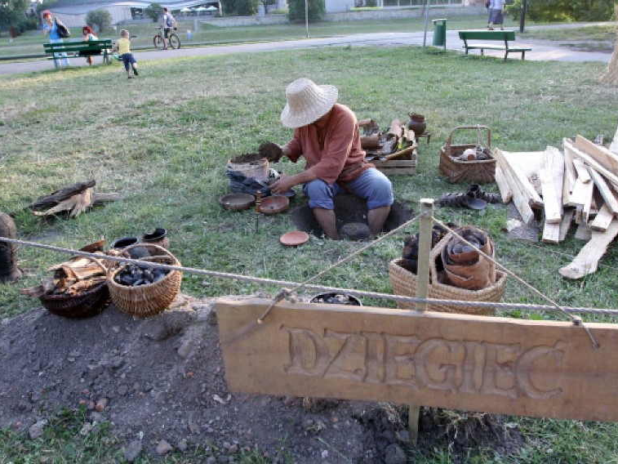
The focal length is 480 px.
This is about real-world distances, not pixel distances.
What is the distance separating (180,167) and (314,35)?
25.3m

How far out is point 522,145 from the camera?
6.43 metres

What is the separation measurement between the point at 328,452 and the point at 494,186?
155 inches

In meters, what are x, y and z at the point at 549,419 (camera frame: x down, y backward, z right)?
(0.98, -2.46, 1.26)

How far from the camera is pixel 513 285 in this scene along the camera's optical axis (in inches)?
139

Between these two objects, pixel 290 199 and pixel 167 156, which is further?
pixel 167 156

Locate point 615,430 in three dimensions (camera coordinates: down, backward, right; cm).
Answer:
(99, -235, 153)

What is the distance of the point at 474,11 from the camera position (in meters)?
42.7

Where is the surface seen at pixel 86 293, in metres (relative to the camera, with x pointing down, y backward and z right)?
(0.38, -3.00, -1.39)

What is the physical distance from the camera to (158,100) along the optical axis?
10.4 metres

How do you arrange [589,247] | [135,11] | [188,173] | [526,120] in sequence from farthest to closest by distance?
[135,11] → [526,120] → [188,173] → [589,247]

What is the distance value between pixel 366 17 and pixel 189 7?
2792cm

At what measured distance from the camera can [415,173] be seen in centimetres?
579

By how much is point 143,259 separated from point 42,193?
341cm

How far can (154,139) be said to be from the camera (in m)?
7.70

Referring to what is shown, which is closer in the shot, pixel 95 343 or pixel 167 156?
pixel 95 343

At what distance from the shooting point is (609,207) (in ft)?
13.3

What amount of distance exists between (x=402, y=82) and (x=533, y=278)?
8692 millimetres

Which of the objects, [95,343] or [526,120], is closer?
[95,343]

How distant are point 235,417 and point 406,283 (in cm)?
129

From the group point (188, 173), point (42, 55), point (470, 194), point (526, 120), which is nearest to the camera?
point (470, 194)

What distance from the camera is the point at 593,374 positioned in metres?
1.86

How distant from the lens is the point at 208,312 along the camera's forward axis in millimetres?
3109
